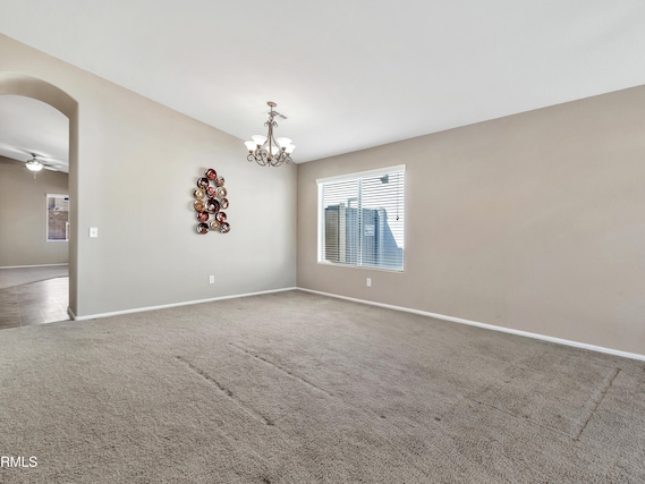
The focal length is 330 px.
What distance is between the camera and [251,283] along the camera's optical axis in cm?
570

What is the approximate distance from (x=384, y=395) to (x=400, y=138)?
3.52m

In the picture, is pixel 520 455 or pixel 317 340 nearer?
pixel 520 455

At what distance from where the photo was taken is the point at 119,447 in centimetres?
166

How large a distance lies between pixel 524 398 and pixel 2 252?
11.9 meters

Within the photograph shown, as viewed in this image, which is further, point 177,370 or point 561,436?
point 177,370

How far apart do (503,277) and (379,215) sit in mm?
1953

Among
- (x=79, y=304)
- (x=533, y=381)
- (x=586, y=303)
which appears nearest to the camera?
(x=533, y=381)

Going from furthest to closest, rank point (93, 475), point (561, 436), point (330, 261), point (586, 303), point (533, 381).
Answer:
point (330, 261) > point (586, 303) > point (533, 381) > point (561, 436) > point (93, 475)

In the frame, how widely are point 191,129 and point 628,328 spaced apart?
567 cm

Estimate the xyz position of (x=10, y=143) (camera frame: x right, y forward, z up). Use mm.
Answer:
(-6799, 7097, 2151)

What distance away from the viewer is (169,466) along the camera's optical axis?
5.03 ft

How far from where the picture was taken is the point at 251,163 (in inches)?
222

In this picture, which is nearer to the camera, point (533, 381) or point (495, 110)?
point (533, 381)

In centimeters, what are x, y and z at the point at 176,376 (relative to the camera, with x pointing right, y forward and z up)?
(-112, 250, -103)

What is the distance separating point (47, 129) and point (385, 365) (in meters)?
6.98

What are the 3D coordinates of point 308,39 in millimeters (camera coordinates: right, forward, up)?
(-122, 2895, 1784)

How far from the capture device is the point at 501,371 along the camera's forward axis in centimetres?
270

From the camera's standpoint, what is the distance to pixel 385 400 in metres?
2.18

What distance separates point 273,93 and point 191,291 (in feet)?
10.1

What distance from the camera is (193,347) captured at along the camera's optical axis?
10.3 feet

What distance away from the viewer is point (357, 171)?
5.32 meters

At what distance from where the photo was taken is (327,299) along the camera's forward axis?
5427 millimetres
